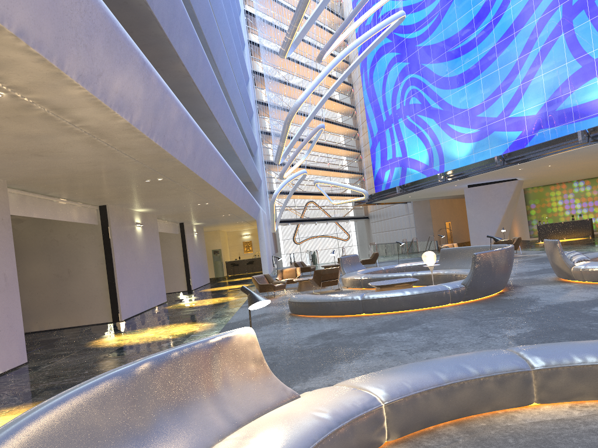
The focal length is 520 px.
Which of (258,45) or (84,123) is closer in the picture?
(84,123)

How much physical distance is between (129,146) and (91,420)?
6.36 meters

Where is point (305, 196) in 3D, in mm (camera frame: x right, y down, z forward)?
(655, -4375, 50495)

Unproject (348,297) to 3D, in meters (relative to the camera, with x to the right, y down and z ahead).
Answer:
(1.02, 1.13, 10.54)

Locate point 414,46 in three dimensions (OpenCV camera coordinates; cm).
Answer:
(752, -1264, 3357)

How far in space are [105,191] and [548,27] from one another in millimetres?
21018

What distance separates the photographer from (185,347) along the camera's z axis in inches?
135

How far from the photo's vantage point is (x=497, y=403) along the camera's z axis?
4.14 metres

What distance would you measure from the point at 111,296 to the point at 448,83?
78.2ft

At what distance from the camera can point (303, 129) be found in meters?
28.1

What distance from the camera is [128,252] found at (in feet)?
54.0

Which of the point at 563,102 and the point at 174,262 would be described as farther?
the point at 174,262

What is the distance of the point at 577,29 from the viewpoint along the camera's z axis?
21911 millimetres

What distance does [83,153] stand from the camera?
27.3 ft

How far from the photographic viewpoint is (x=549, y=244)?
12029mm

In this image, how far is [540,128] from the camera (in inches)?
961

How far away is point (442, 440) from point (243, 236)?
129 ft

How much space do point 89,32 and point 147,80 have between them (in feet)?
6.20

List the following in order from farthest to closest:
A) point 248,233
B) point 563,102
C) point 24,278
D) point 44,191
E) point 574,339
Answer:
point 248,233 > point 563,102 > point 24,278 > point 44,191 > point 574,339

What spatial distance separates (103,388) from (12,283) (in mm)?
8005

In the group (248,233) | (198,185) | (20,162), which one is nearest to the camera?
(20,162)

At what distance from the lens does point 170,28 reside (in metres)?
10.3

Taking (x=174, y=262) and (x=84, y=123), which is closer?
(x=84, y=123)
